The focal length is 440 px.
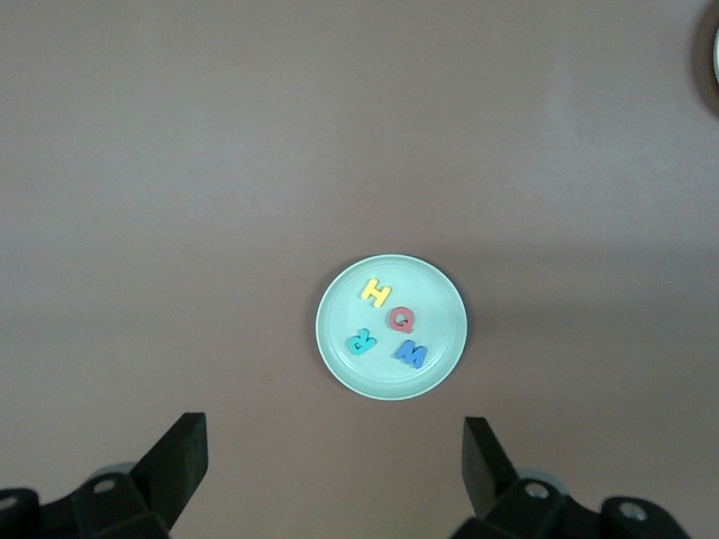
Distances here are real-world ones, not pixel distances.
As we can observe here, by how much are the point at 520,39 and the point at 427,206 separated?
237mm

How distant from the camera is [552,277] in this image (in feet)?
1.94

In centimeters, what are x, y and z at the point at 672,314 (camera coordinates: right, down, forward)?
(43.1, 5.7, 60.1)

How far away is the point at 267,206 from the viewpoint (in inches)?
22.65

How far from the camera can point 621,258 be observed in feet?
1.93

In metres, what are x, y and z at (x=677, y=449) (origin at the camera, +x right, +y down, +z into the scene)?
(0.462, 0.257, 0.633)

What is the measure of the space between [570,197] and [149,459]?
1.922 feet

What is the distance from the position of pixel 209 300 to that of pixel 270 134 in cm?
23.7

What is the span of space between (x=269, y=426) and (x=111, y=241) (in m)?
0.33

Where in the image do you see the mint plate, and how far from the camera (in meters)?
(437,297), 0.587 meters

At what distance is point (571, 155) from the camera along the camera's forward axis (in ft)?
1.86

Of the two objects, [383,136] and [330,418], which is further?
[330,418]

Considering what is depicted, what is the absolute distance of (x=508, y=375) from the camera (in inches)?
24.13

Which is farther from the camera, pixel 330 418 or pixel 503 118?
pixel 330 418

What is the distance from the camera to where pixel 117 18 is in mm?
538

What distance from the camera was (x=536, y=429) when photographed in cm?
62.6

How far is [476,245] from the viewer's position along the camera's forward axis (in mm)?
584

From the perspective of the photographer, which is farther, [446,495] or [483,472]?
[446,495]
